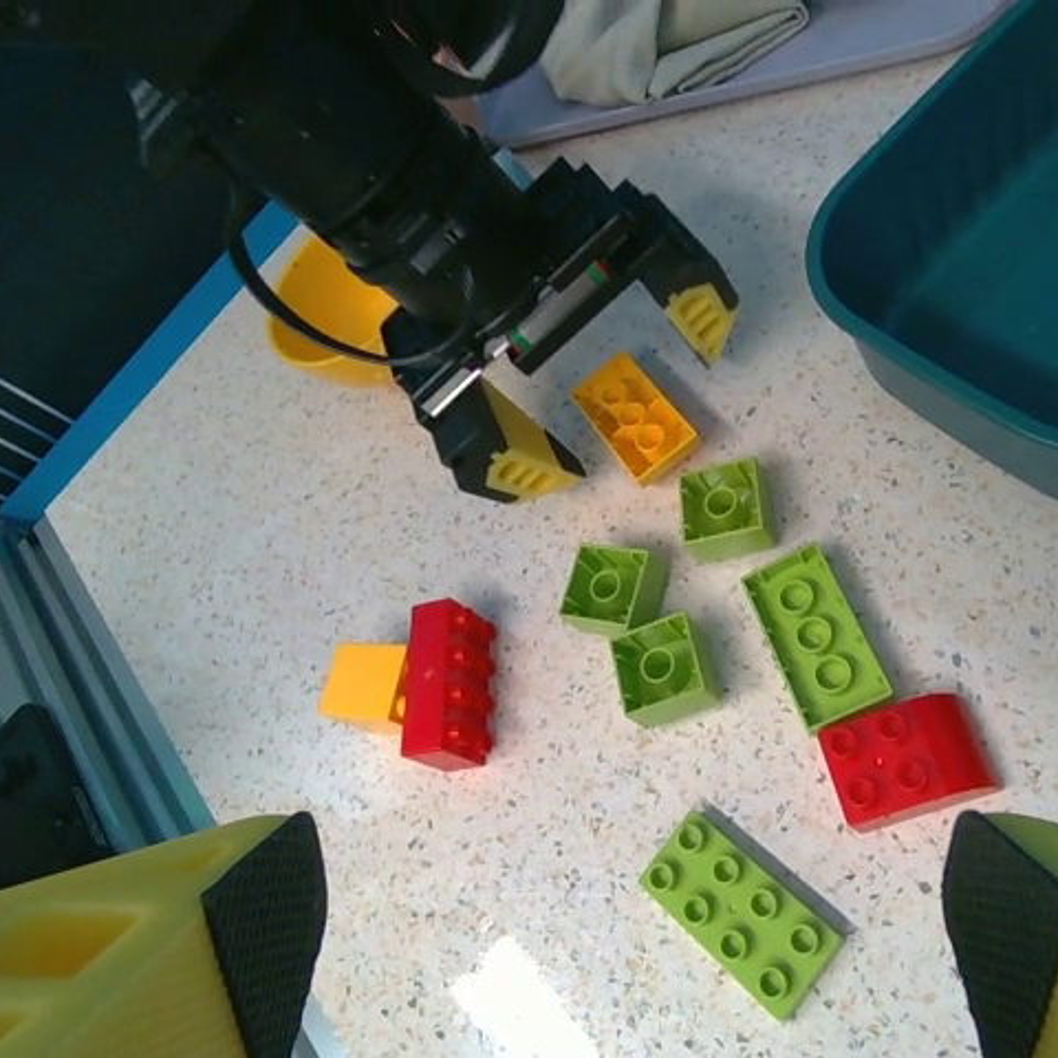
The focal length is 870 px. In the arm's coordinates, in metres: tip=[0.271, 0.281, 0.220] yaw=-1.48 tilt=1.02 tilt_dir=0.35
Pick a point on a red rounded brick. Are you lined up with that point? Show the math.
Red rounded brick: at (907, 761)
Where the gripper would land if it went straight down: (905, 957)
Error right in the image ≈ 0.012 m
Error up in the image ≈ 0.054 m
Image right, in the arm's axes = (cos(yaw), sin(yaw)) = (cos(-1.48), sin(-1.48)) = (0.091, -0.996)
Image up, in the arm's axes = (-sin(yaw), cos(yaw)) = (0.996, 0.091)
Move = error right × image right + error up × image up = 0.012 × (0.091, -0.996) + 0.054 × (0.996, 0.091) = (0.055, -0.007) m
New position = tip + move = (0.271, 0.281) + (0.055, -0.007) = (0.326, 0.274) m
Length of the move = √(0.055² + (-0.007)²) = 0.055 m
Lined up (within 0.02 m)? 0.055 ≥ 0.02, so no
